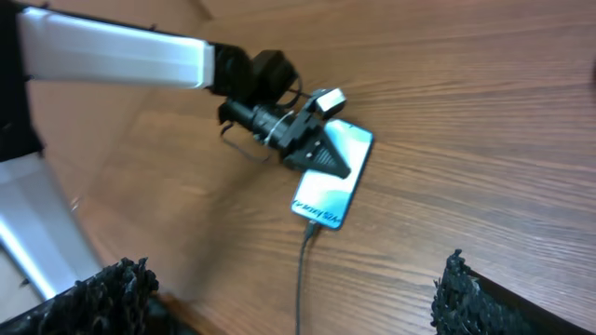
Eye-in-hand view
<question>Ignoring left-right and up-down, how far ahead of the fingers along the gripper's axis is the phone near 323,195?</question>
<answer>0.310 m.</answer>
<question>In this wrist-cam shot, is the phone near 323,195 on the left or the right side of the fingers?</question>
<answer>Right.</answer>
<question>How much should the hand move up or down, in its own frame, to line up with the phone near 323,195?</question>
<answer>Down: 0.150 m.</answer>
